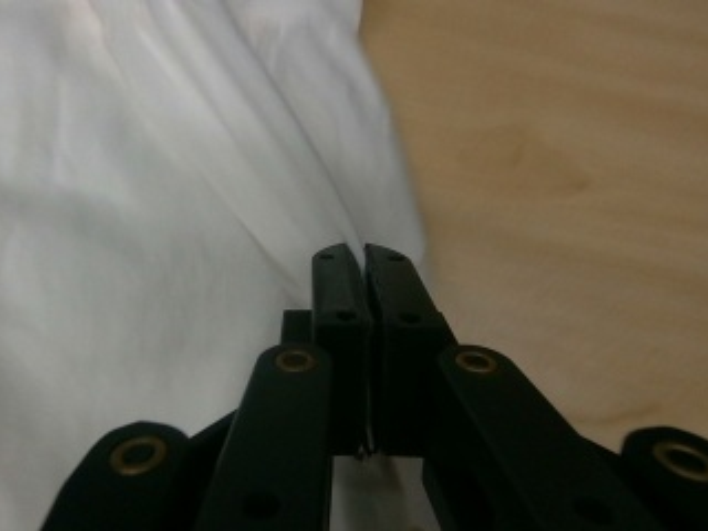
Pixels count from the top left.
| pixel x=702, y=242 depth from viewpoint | 0.147 m |
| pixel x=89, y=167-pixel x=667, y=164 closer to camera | pixel x=89, y=167 |
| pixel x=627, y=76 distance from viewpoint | 0.172 m |
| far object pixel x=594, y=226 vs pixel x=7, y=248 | pixel x=594, y=226 |
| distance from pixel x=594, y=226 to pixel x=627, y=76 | 0.064 m |
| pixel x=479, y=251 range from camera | 0.139 m |
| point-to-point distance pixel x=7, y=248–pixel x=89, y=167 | 0.031 m |
